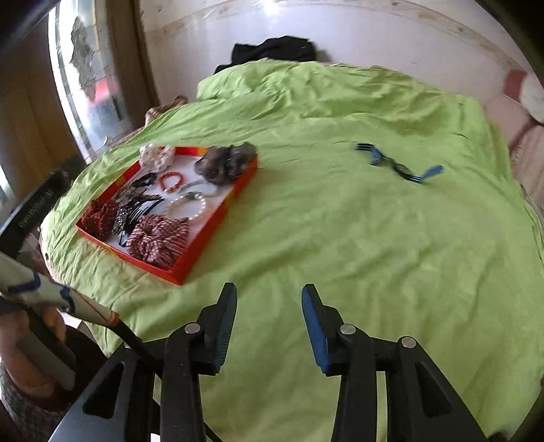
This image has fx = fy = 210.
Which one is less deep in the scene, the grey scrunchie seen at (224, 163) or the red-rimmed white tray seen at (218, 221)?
red-rimmed white tray
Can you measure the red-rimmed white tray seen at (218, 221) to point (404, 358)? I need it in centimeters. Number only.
25.5
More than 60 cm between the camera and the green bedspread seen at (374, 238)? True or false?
False
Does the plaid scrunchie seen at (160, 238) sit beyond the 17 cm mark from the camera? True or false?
True
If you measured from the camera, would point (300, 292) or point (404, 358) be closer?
point (404, 358)
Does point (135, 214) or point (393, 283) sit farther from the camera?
point (135, 214)
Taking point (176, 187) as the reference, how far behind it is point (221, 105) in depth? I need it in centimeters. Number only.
21.0
